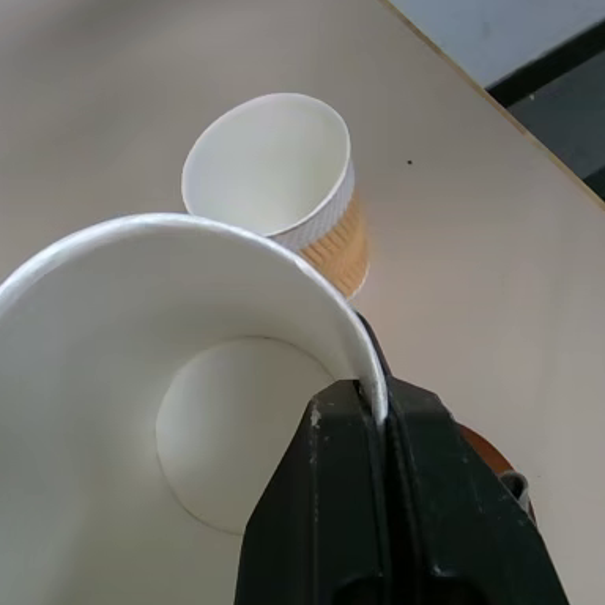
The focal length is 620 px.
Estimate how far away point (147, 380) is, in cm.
14.4
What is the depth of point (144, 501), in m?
0.145
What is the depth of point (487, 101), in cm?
32.3
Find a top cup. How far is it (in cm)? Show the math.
Location: (270, 172)
Endpoints: (207, 130), (359, 212)
Apparent span = sqrt((359 - 207)**2 + (212 - 130)**2) = 173 px
True span ~ 7.3 cm
Depth = focal length * true span / apparent span = 620 * 7.3 / 173 = 26.2 cm
